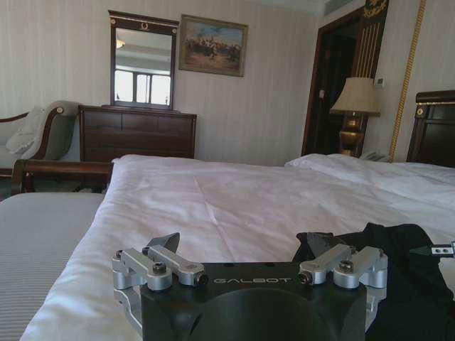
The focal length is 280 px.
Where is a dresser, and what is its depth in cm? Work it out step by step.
Position in the image: (114, 131)
Edges: (80, 133), (194, 133)
Size in pixels = 194 - 80 = 114 px
Physical size ≈ 110.7 cm
Depth = focal length · physical size / size in pixels = 280 · 110.7 / 114 = 271.9 cm
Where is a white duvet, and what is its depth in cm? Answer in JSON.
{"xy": [232, 212], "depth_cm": 76.7}
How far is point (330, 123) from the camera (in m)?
3.642
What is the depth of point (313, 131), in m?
3.672
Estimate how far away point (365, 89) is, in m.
2.369
